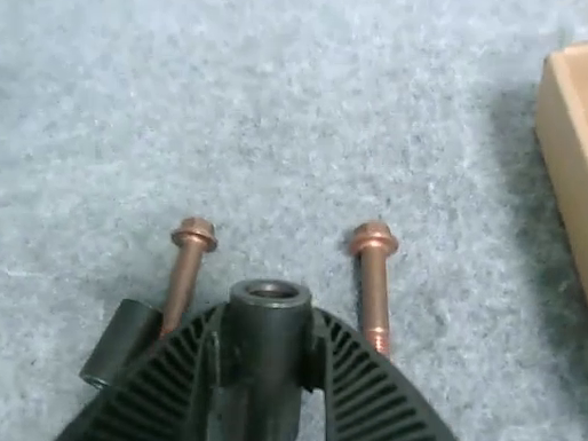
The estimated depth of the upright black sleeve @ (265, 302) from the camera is 11.9 cm.
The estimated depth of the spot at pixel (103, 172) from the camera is 26.5 cm.
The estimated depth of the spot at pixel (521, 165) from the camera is 22.4 cm.
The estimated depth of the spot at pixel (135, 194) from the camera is 25.2 cm.
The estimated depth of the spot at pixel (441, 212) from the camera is 21.6 cm.
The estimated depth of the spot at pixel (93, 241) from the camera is 23.8 cm.
